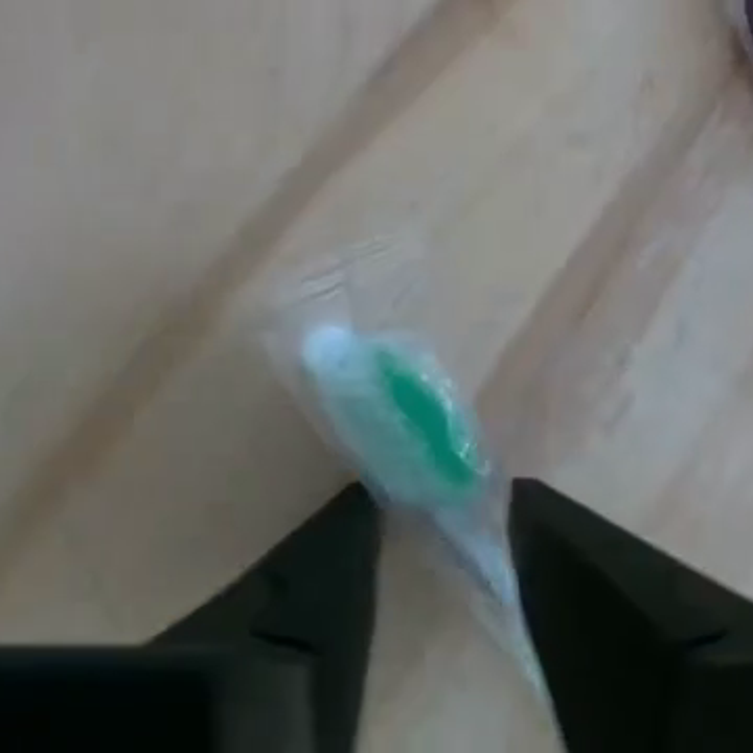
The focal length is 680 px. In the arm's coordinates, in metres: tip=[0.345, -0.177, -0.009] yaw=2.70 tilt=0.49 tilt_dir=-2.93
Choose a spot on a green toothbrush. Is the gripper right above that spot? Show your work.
Green toothbrush: pixel (411, 421)
Going straight down, the gripper lands at: (436, 501)
Gap right in the picture ≈ -0.010 m
Gap up in the picture ≈ 0.015 m
Picture right, in the arm's axes = (cos(yaw), sin(yaw)) = (cos(2.70), sin(2.70)) = (-0.904, 0.427)
Picture up, in the arm's axes = (-sin(yaw), cos(yaw)) = (-0.427, -0.904)
Move = gap right × picture right + gap up × picture up = -0.010 × (-0.904, 0.427) + 0.015 × (-0.427, -0.904) = (0.003, -0.018) m
New position = tip + move = (0.345, -0.177) + (0.003, -0.018) = (0.348, -0.195) m
Distance to move = √(0.003² + (-0.018)²) = 0.018 m
Lined up (within 0.02 m)? 0.018 < 0.02, so yes
